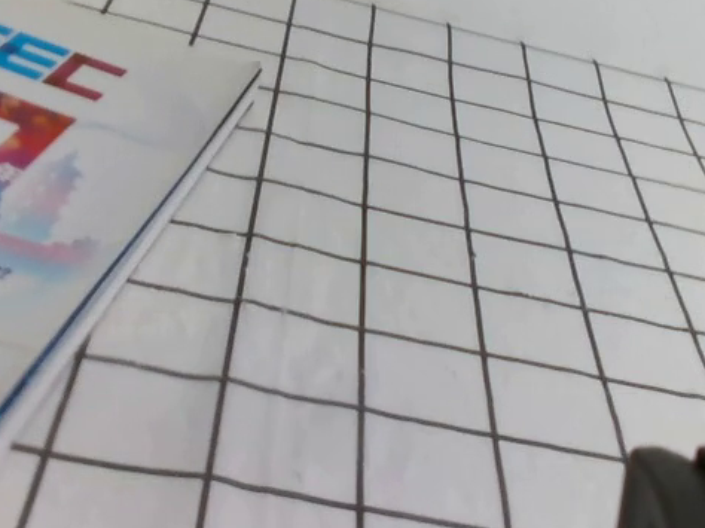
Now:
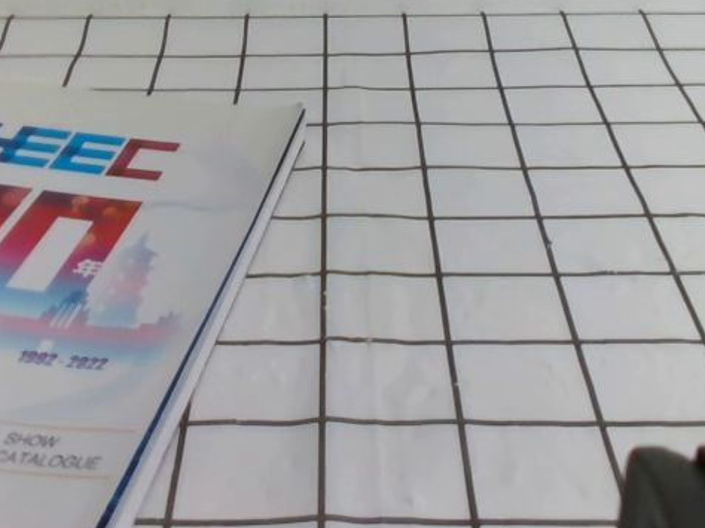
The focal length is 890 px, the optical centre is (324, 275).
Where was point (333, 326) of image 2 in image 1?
[251, 289]
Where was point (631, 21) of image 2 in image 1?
[584, 68]
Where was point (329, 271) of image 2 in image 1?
[256, 234]
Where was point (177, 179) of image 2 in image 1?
[118, 105]
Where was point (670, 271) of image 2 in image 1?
[580, 306]
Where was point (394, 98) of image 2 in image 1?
[350, 83]
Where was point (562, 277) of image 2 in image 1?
[480, 290]
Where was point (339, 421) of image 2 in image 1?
[241, 385]
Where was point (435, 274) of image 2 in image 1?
[359, 261]
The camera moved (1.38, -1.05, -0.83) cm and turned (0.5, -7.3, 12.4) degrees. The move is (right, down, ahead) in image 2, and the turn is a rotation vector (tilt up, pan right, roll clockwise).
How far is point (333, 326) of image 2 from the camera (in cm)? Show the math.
Match in image 1: (251, 289)
Lens distortion: small
Without the rotation = (251, 289) rotated by (-0.5, 7.3, -12.4) degrees = (369, 300)
Disparity in x = 369 - 333 = 36 px
Pixels from centre = 369 - 324 = 45 px
Depth = (focal length * move right - pixels from centre * move ahead) / disparity = (890 * 1.38 - 45 * (-0.83)) / 36 = (1228.2 - (-37.35)) / 36 = 1265.55 / 36 = 35.2 cm
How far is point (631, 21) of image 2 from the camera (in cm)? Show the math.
Match in image 1: (584, 68)
Lens distortion: small
Without the rotation = (584, 68) rotated by (-0.5, 7.3, -12.4) degrees = (658, 2)
Disparity in x = 658 - 631 = 27 px
Pixels from centre = 658 - 324 = 334 px
Depth = (focal length * move right - pixels from centre * move ahead) / disparity = (890 * 1.38 - 334 * (-0.83)) / 27 = (1228.2 - (-277.22)) / 27 = 1505.42 / 27 = 55.8 cm
